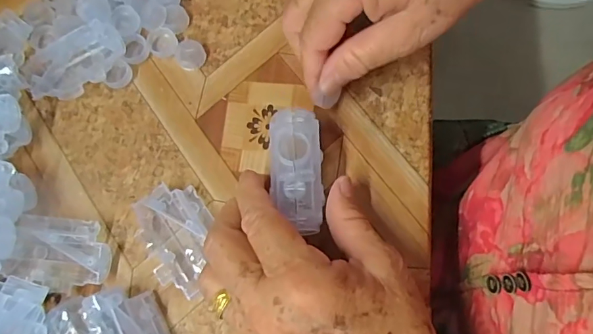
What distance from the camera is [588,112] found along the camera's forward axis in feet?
0.787

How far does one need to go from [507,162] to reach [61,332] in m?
0.292

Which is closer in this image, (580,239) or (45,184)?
(580,239)

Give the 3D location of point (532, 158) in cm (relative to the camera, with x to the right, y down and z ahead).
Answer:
(13.7, -0.5, 26.5)

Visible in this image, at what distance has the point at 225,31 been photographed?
12.75 inches

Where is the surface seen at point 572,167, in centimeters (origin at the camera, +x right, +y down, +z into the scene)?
(14.1, 0.0, 23.4)

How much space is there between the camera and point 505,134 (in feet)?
1.416

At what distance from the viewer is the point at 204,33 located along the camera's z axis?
0.324 meters

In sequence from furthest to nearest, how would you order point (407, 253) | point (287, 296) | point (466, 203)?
point (466, 203) → point (407, 253) → point (287, 296)

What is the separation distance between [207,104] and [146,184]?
0.217 ft

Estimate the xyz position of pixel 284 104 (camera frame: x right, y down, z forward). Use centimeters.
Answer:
(-0.8, -4.2, 30.5)

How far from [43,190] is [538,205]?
0.303 meters

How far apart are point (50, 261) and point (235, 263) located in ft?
0.459

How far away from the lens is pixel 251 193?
23.8cm

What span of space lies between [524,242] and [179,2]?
0.276 meters

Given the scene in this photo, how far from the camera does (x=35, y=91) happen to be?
31.2 cm

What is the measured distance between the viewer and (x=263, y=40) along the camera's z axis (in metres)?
0.319

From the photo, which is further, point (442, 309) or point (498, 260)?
point (442, 309)

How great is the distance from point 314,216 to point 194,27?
0.169m

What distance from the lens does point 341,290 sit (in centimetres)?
20.0

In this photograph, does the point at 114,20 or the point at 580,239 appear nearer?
the point at 580,239

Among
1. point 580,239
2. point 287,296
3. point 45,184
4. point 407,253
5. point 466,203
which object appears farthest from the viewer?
point 466,203

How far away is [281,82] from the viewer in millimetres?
309
